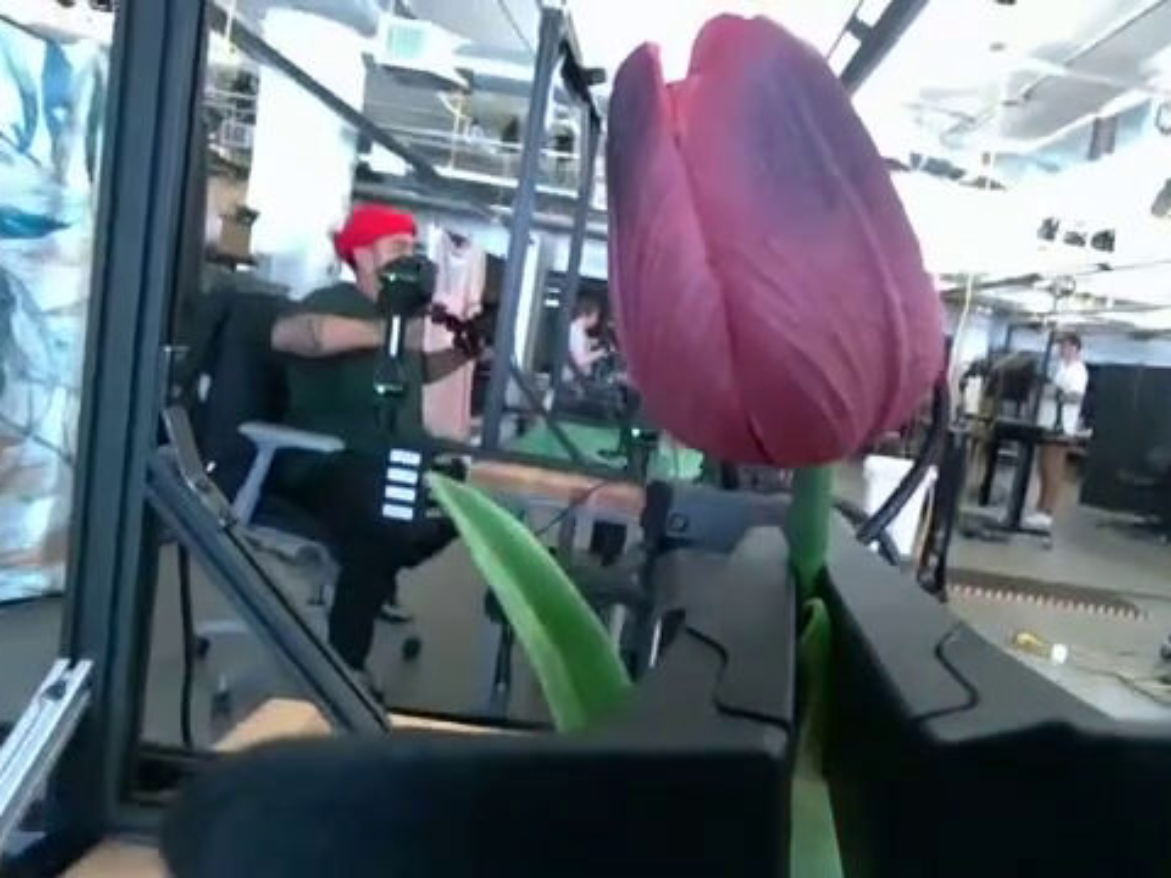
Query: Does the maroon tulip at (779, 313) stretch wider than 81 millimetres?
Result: No.
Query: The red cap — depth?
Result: 2163 millimetres.
